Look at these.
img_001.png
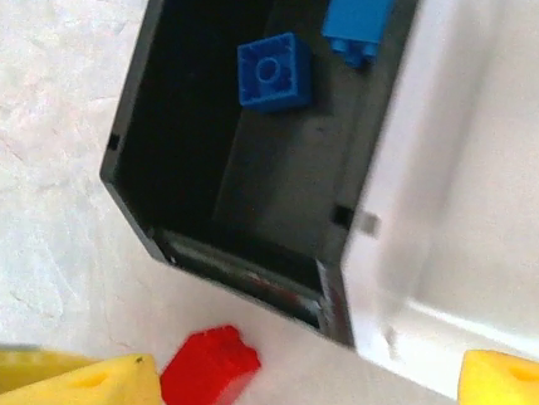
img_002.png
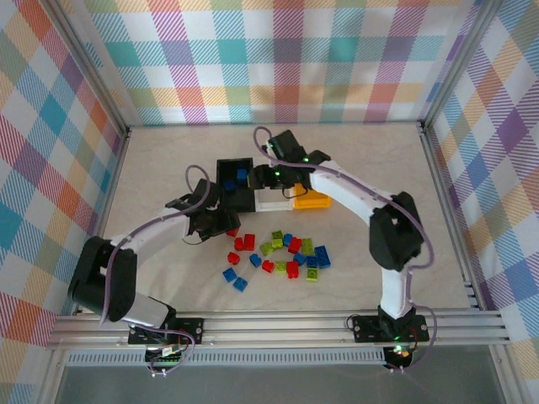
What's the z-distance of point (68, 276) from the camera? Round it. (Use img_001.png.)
Around 34 centimeters.
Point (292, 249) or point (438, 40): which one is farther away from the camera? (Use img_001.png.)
Looks like point (292, 249).
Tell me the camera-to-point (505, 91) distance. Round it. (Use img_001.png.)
Around 21 centimeters.
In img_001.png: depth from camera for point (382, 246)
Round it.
It's roughly 16 centimeters from the lens.
